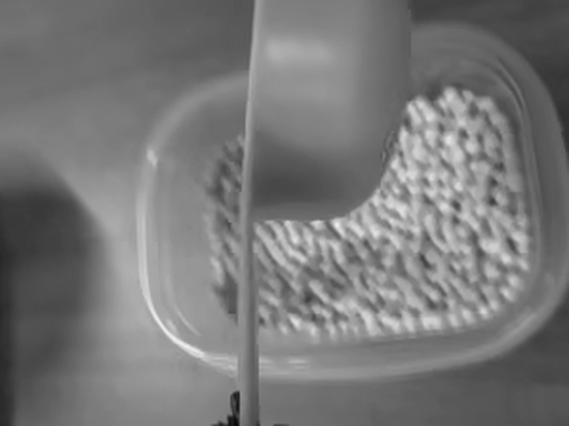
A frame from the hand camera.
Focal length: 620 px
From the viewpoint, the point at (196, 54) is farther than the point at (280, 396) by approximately 2.1 inches.
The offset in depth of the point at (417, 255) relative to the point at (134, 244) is -3.7 inches.
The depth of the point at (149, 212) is 10.0 inches.
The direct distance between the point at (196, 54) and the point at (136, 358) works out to 6.8 inches.
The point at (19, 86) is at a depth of 15.9 inches.
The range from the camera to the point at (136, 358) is 13.0 inches.
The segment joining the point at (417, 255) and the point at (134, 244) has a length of 6.6 inches.
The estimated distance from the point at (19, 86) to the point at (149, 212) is 8.2 inches.
